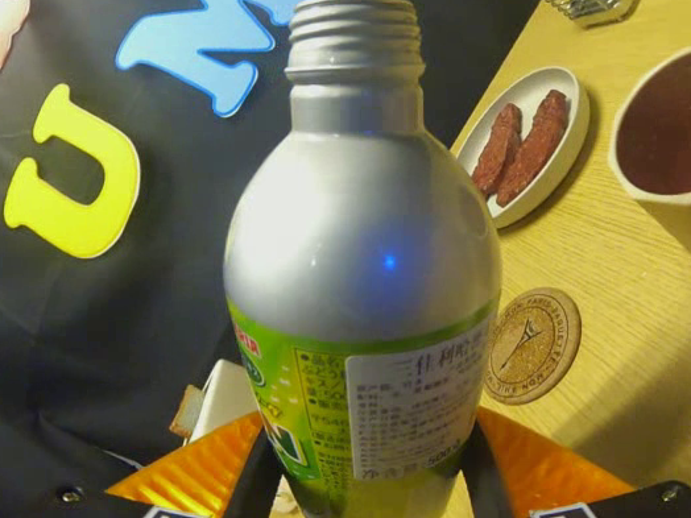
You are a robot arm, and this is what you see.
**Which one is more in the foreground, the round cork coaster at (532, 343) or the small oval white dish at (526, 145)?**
The round cork coaster, it seems.

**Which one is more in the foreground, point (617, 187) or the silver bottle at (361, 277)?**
The silver bottle at (361, 277), it seems.

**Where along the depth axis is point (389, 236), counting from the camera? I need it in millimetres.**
The camera is 74 millimetres from point (389, 236).

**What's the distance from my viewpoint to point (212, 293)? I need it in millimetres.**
It's 741 millimetres away.

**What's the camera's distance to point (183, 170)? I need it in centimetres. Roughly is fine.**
It's 69 centimetres away.

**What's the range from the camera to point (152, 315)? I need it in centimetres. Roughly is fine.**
It's roughly 75 centimetres from the lens.

